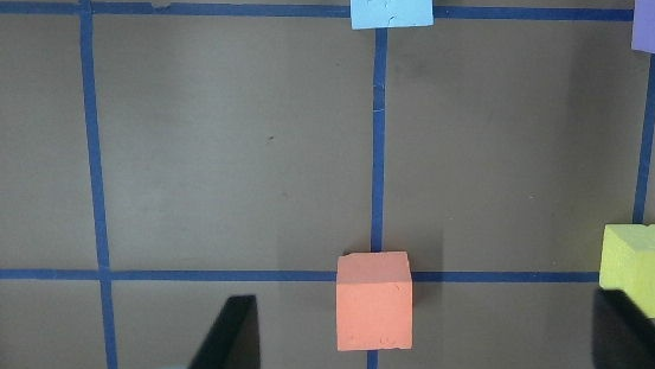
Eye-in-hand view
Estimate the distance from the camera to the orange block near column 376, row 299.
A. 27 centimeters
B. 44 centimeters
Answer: B
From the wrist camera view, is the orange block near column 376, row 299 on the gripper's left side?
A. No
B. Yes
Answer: B
